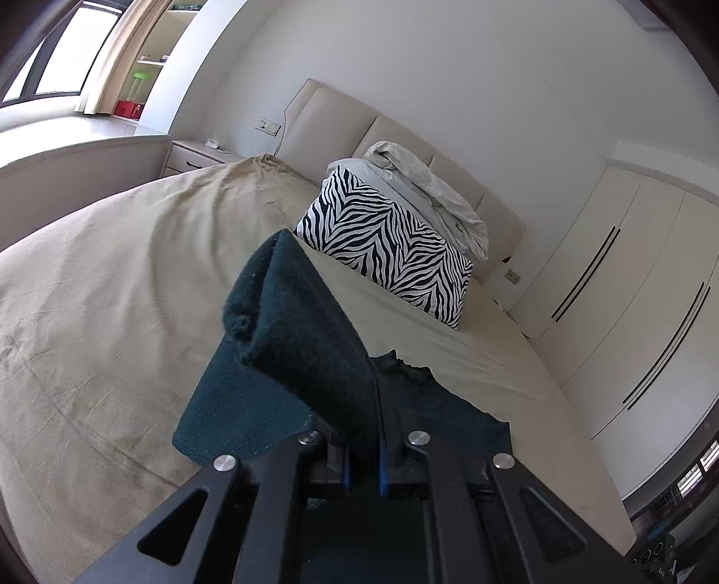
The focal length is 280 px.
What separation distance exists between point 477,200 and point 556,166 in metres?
0.927

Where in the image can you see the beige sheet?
(110, 292)

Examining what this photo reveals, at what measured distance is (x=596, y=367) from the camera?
1.366 m

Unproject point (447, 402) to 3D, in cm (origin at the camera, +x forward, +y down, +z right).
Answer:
(46.3, 20.1, 16.3)

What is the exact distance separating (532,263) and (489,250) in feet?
1.902

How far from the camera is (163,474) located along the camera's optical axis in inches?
5.87

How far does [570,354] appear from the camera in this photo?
1627 mm

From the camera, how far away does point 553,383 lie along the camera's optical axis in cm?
99.9

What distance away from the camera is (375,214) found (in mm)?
818

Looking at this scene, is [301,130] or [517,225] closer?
[301,130]

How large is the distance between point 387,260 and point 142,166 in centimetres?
156.6

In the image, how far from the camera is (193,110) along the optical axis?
1376 millimetres

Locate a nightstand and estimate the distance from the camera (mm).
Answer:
(198,152), 1347 mm

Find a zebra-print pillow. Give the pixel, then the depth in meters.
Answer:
[383,256], 0.816 meters

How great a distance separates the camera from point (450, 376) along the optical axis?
1.882 feet

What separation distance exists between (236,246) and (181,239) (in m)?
0.120

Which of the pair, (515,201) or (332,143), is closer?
(332,143)

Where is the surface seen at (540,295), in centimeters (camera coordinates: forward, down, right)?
(215.2, 0.5, 164.4)

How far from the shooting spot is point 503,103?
1.555m

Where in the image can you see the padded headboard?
(343, 124)

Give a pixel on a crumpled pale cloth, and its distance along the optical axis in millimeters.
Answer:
(429, 186), 941 millimeters

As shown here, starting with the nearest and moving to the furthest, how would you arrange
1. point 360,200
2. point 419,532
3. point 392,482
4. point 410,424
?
point 392,482 → point 410,424 → point 419,532 → point 360,200
